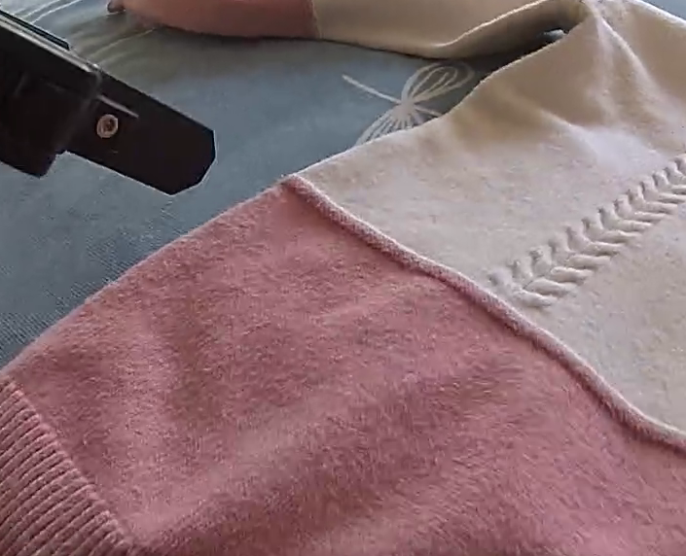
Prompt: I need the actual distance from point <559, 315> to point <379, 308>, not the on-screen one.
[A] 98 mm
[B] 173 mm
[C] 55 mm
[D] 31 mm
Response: C

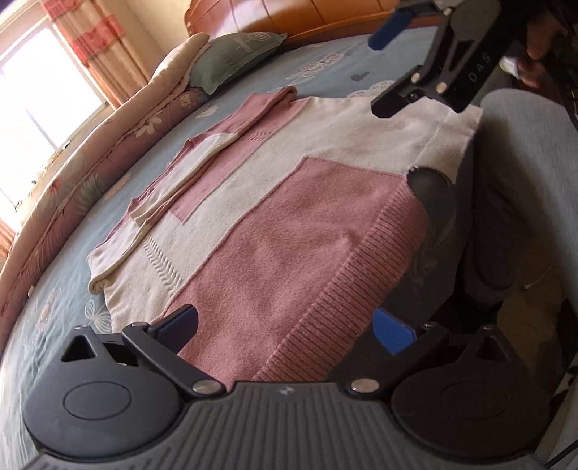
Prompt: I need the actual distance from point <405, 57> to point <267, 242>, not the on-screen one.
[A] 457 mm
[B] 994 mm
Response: A

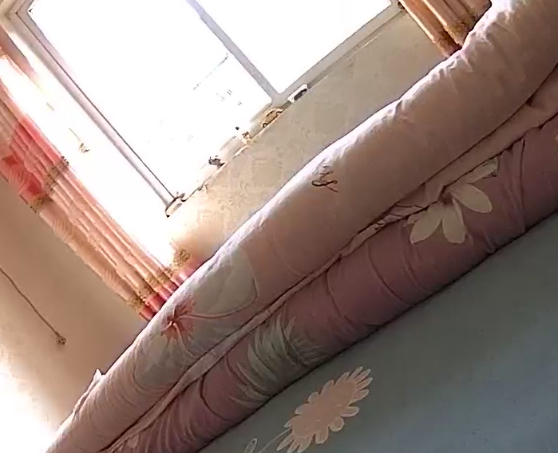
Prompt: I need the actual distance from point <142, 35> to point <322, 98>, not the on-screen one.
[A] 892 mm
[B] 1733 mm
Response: A

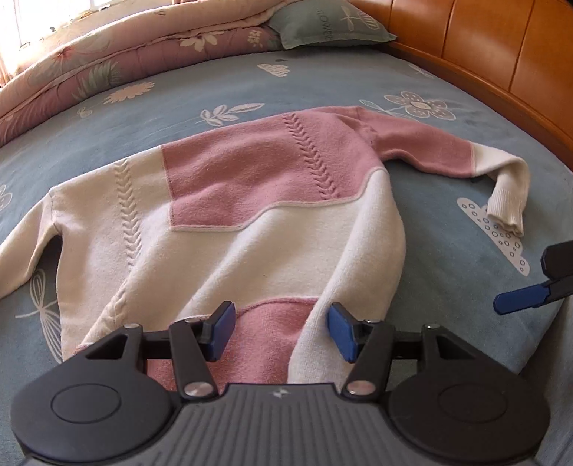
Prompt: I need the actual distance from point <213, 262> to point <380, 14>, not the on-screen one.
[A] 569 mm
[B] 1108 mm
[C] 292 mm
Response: B

